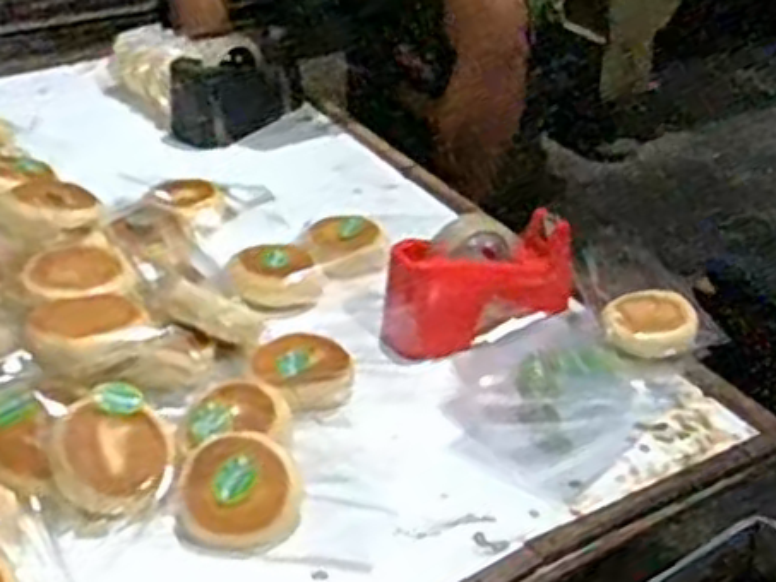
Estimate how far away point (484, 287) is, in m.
1.05
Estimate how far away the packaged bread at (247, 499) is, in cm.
82.4
